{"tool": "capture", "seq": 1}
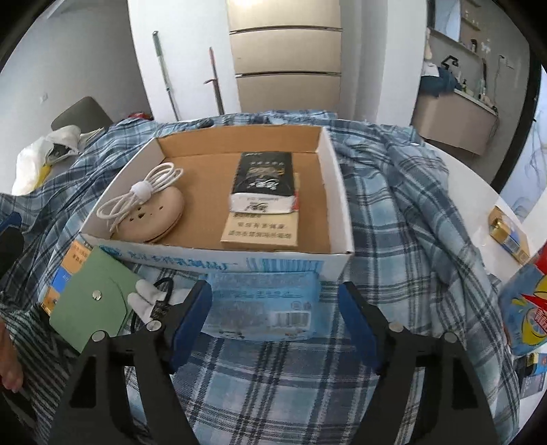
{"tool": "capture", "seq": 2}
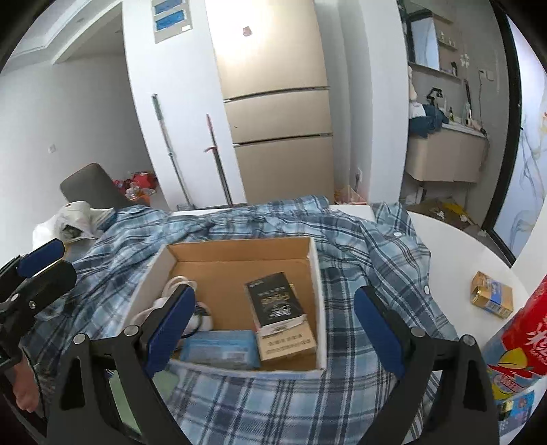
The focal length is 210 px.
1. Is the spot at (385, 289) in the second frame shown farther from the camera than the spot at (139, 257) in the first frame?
Yes
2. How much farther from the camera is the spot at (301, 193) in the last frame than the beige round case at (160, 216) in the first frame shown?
101.0 cm
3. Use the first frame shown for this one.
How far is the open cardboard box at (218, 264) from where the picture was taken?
13.8 cm
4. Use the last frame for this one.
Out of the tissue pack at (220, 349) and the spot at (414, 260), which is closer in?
The tissue pack at (220, 349)
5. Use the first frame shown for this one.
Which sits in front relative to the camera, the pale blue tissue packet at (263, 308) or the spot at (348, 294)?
The spot at (348, 294)
